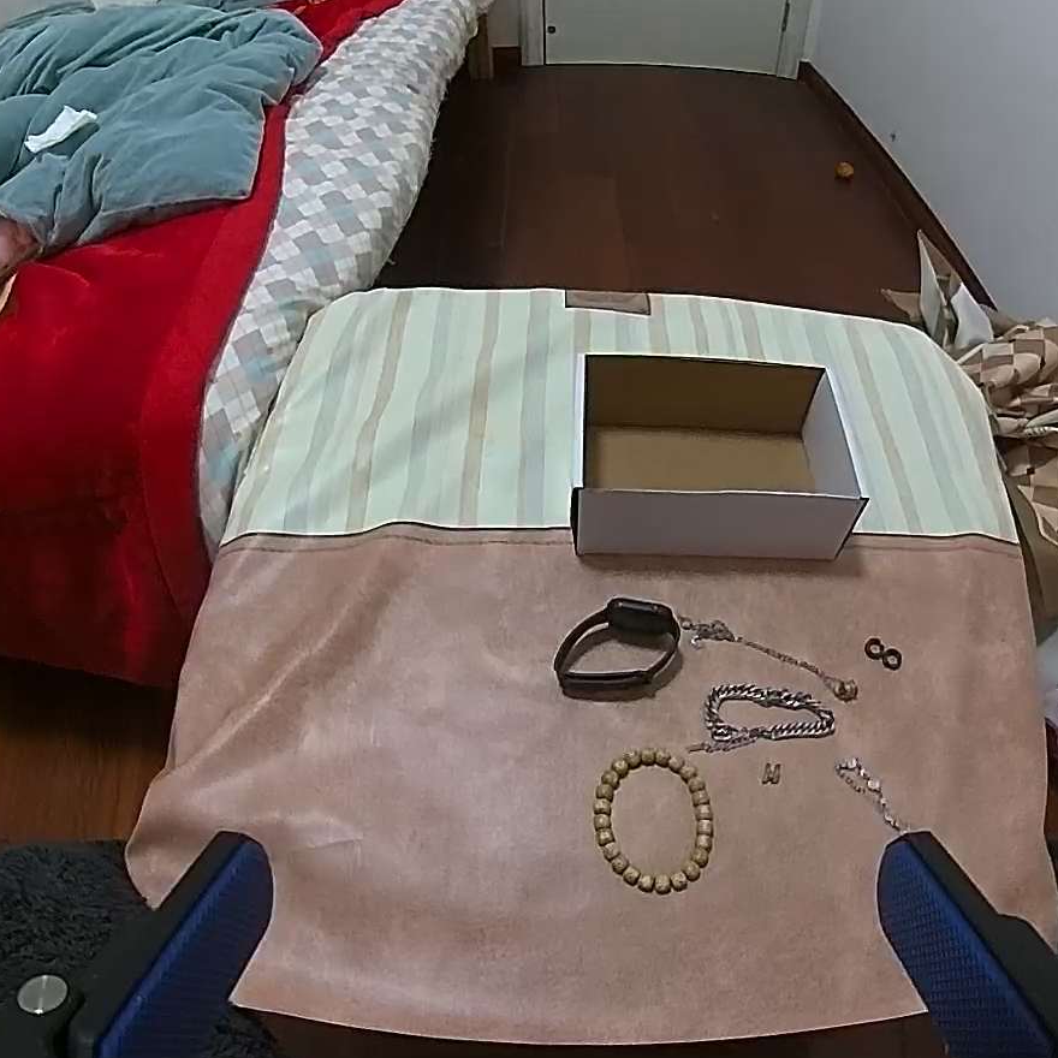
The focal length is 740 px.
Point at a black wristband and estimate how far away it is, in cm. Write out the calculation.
Location: (628, 616)
Edges: (559, 646), (679, 646)
Span in pixels = 679 − 559 = 120 px
Actual span ≈ 7.5 cm
Distance from the camera = focal length × actual span / span in pixels = 740 × 7.5 / 120 = 46.2 cm
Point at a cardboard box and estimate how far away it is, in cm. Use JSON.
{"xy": [729, 458], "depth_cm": 52.8}
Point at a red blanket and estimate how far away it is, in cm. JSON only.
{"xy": [0, 492], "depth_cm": 50.8}
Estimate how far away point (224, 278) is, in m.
0.571
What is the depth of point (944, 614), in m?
0.469
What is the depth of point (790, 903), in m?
0.382
